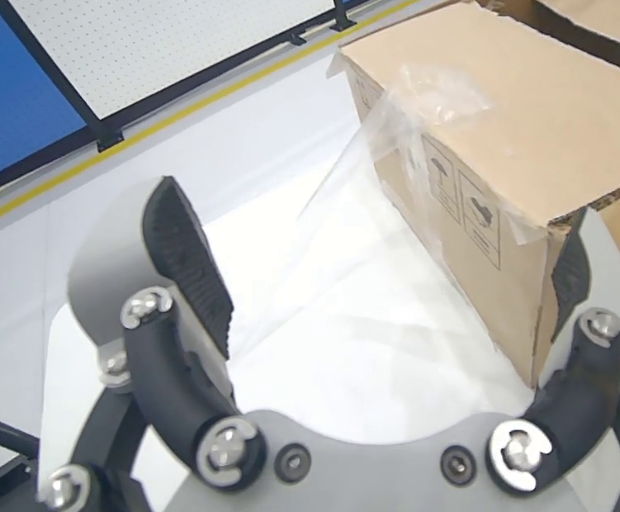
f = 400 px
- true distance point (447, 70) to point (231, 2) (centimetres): 223.0
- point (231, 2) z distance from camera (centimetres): 199.0
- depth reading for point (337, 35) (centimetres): 225.2
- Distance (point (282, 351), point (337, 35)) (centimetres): 239.3
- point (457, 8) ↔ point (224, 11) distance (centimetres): 214.6
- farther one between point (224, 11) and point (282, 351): point (224, 11)
